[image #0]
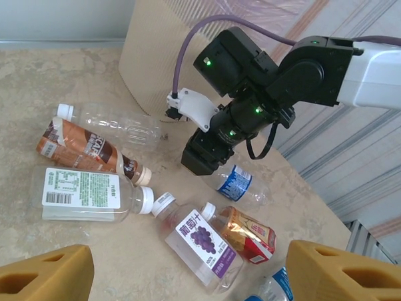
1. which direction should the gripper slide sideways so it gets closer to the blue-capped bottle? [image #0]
right
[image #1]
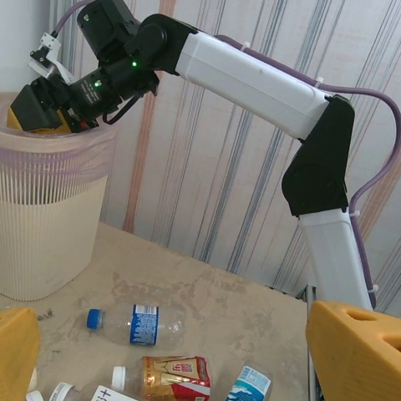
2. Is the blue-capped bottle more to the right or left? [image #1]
left
